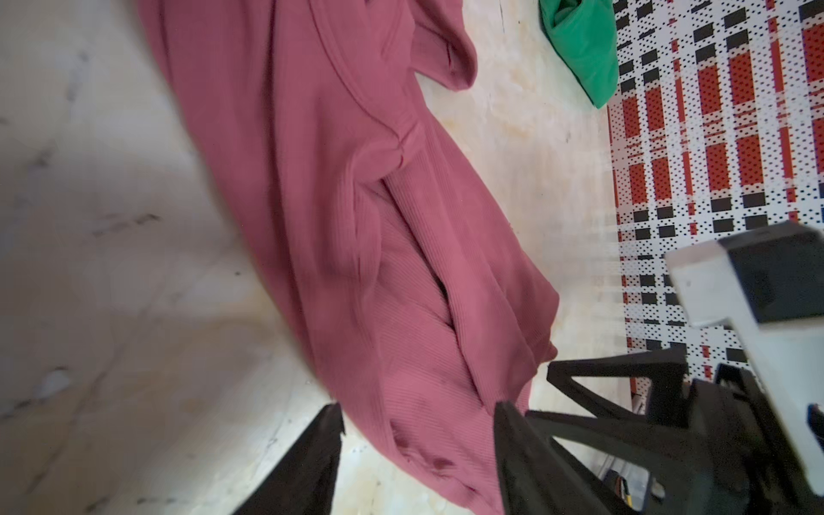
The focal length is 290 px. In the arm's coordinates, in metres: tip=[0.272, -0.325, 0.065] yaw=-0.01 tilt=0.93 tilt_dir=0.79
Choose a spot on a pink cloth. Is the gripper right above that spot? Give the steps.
Pink cloth: at (416, 301)
Spot straight below the gripper: (351, 394)
Offset right in the image ~ 0.042 m
Offset up in the image ~ 0.035 m
Image right, in the arm's axes = (cos(yaw), sin(yaw)) = (cos(-0.01), sin(-0.01)) = (1.000, -0.010)
Image up, in the arm's axes = (-sin(yaw), cos(yaw)) = (0.010, 1.000)
Move = offset right * image right + offset up * image up = 0.042 * (1.000, -0.010) + 0.035 * (0.010, 1.000) = (0.042, 0.035) m
New position = tip + move = (0.272, -0.325) + (0.042, 0.035) = (0.314, -0.290) m
Length of the move = sqrt(0.042**2 + 0.035**2) = 0.055 m
Lined up (within 0.02 m)? 0.055 >= 0.02, so no
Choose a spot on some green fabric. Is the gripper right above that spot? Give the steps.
Green fabric: at (579, 22)
Spot straight below the gripper: (351, 394)
Offset right in the image ~ 0.251 m
Offset up in the image ~ 0.316 m
Image right, in the arm's axes = (cos(yaw), sin(yaw)) = (cos(-0.01), sin(-0.01)) = (1.000, -0.010)
Image up, in the arm's axes = (-sin(yaw), cos(yaw)) = (0.010, 1.000)
Move = offset right * image right + offset up * image up = 0.251 * (1.000, -0.010) + 0.316 * (0.010, 1.000) = (0.254, 0.313) m
New position = tip + move = (0.272, -0.325) + (0.254, 0.313) = (0.526, -0.012) m
Length of the move = sqrt(0.254**2 + 0.313**2) = 0.403 m
Lined up (within 0.02 m)? 0.403 >= 0.02, so no
